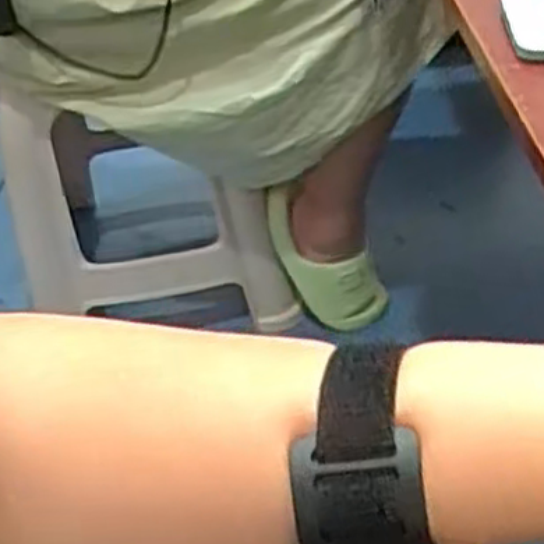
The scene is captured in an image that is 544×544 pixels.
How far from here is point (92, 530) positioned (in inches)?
10.74

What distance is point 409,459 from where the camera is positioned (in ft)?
0.829

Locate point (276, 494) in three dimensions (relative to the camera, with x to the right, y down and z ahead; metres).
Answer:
(0.002, 0.062, 0.268)

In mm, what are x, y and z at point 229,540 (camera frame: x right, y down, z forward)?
(-12, 76, 274)

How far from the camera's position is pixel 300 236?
143.7 cm

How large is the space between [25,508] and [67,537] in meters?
0.014

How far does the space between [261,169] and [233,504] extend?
931 mm

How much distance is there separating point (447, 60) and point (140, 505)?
162.7 cm

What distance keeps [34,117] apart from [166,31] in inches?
11.04

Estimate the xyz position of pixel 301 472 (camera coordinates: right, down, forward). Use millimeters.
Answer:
(8, 54, 261)

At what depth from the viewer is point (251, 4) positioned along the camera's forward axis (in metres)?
1.005

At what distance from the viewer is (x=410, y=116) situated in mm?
1724

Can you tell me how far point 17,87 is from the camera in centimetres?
118.5

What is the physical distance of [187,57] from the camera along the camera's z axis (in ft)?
3.586

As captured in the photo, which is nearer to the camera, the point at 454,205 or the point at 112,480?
the point at 112,480

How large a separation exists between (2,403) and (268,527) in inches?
3.19

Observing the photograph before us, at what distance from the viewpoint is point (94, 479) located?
26.9 cm

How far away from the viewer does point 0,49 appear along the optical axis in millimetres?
1142

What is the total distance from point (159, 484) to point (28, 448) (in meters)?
0.036
